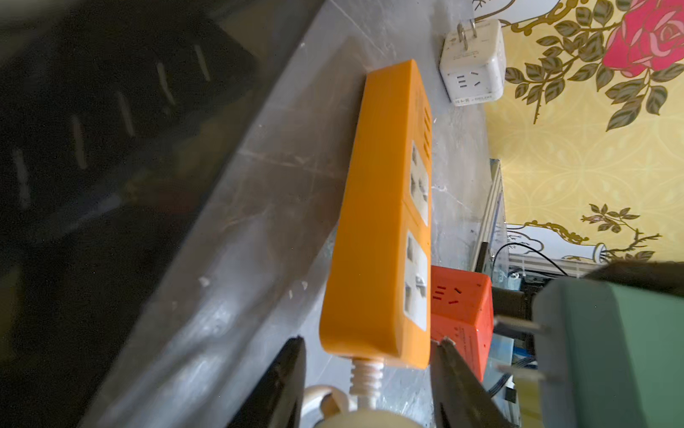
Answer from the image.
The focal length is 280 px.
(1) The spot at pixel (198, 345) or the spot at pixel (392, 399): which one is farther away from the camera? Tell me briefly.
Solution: The spot at pixel (392, 399) is more distant.
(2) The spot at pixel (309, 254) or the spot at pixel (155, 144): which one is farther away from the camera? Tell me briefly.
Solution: The spot at pixel (309, 254) is more distant.
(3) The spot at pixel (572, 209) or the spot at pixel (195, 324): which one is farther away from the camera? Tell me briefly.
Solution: The spot at pixel (572, 209) is more distant.
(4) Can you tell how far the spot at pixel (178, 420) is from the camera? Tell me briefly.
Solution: Approximately 10.8 centimetres.
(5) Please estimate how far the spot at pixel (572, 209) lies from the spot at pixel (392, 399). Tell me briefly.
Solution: Roughly 59.6 centimetres.
